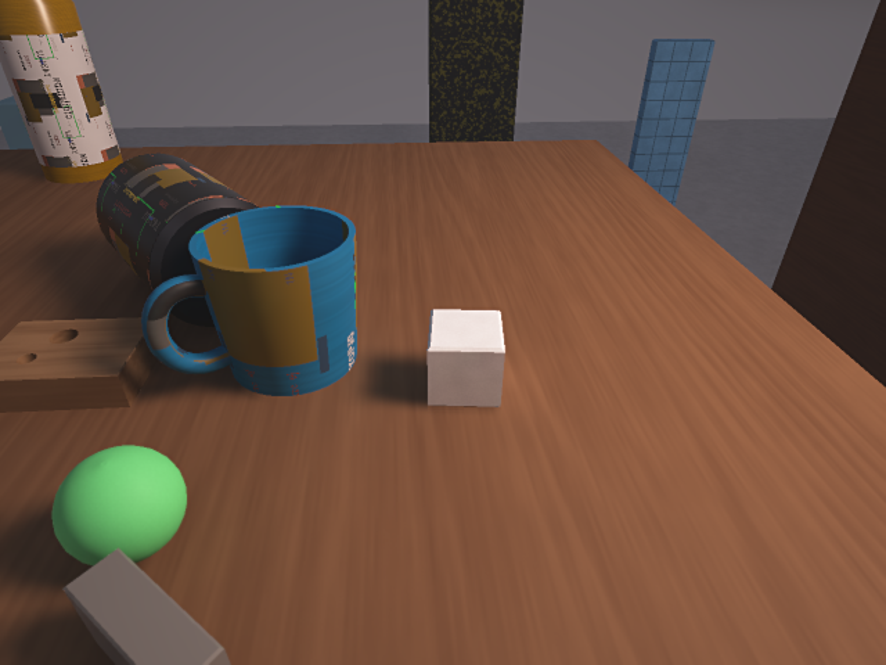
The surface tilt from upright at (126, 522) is 26 degrees.
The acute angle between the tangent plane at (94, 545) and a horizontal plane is 77 degrees.
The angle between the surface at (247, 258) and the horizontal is 86 degrees.
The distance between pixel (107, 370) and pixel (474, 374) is 17 centimeters.
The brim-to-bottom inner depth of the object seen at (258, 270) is 6 centimeters.
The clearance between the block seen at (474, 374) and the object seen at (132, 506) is 11 centimeters.
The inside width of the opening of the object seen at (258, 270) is 7 centimeters.
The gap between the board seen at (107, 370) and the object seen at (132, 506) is 6 centimeters.
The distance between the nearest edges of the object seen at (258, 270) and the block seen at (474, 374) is 4 centimeters.
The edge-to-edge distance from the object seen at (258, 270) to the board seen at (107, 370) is 2 centimeters.
